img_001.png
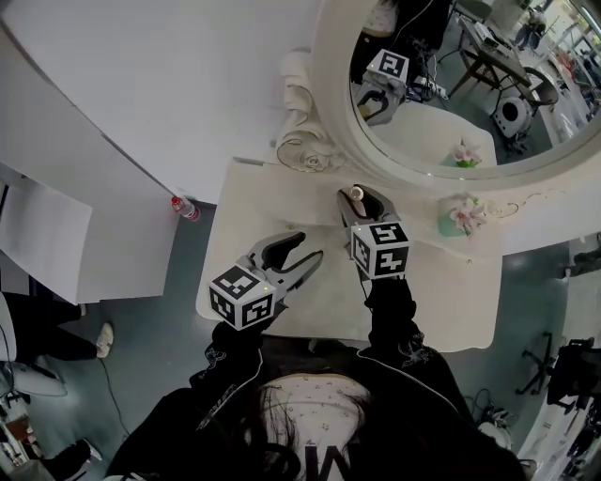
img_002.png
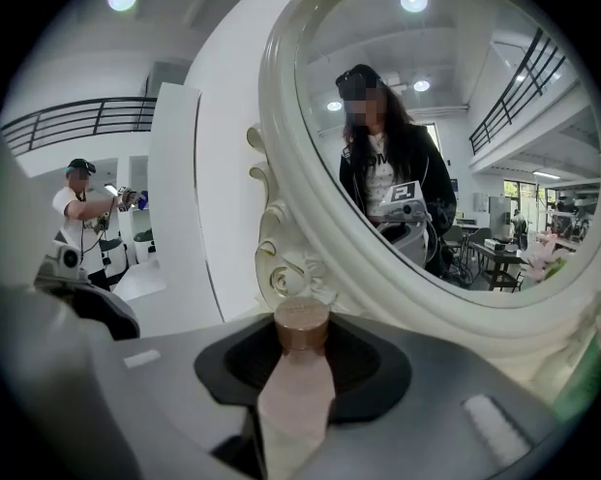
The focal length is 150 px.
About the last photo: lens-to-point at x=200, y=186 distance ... 61.8 cm
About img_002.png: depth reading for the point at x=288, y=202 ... 16.3 cm
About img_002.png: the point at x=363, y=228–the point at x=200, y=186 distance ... 78.1 cm
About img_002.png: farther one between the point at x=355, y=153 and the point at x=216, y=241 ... the point at x=216, y=241
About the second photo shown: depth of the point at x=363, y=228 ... 13.2 cm
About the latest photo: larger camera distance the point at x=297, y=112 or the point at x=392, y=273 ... the point at x=297, y=112
